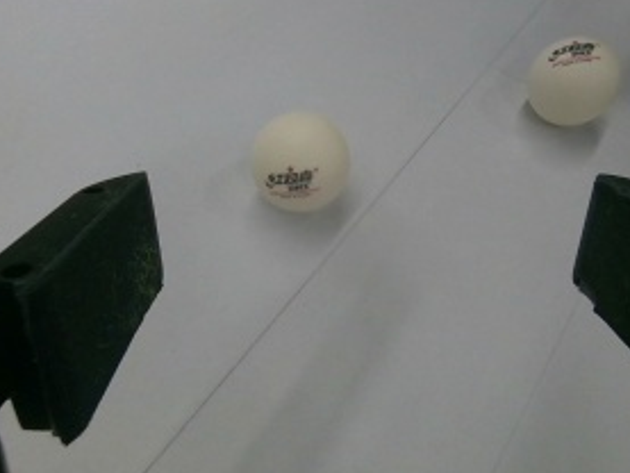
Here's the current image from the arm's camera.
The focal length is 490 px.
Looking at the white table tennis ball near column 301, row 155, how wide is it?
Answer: Around 3.6 centimetres.
